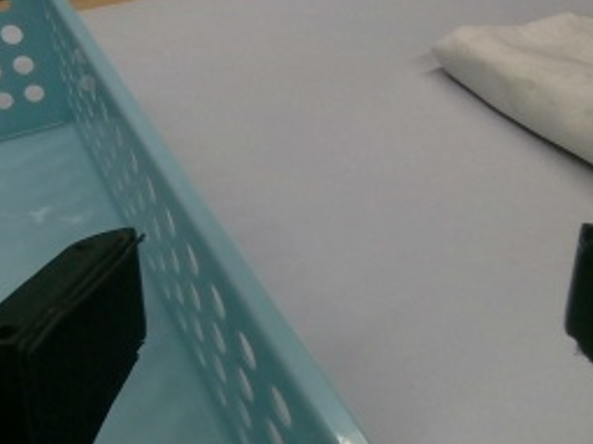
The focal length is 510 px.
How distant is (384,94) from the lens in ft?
1.027

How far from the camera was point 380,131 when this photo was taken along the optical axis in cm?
28.6

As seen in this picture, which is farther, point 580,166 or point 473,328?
point 580,166

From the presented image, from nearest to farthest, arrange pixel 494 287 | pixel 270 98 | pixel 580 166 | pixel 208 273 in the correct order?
pixel 208 273, pixel 494 287, pixel 580 166, pixel 270 98

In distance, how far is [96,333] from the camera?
0.076 metres

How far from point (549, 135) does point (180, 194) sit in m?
0.228

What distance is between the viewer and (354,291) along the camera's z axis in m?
0.210

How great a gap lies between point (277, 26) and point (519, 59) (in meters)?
0.172

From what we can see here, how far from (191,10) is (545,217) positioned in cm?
29.3

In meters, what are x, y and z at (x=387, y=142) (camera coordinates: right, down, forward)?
(0.050, -0.044, 0.280)

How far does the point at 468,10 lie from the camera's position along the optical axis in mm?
402

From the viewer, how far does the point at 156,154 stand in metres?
0.139

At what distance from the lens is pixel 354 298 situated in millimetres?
208

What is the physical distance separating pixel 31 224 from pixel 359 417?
0.164 meters

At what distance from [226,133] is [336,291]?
0.119 meters

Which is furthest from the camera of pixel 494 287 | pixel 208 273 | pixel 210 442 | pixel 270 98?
pixel 270 98

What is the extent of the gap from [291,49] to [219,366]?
0.259 metres

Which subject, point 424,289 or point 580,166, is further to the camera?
point 580,166

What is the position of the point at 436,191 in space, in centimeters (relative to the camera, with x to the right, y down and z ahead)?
(7.0, -1.5, 25.3)

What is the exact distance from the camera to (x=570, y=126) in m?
0.264

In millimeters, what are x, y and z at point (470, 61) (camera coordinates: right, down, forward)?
(106, -98, 306)

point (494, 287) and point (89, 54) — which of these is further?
point (494, 287)

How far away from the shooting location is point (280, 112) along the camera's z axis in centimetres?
29.6
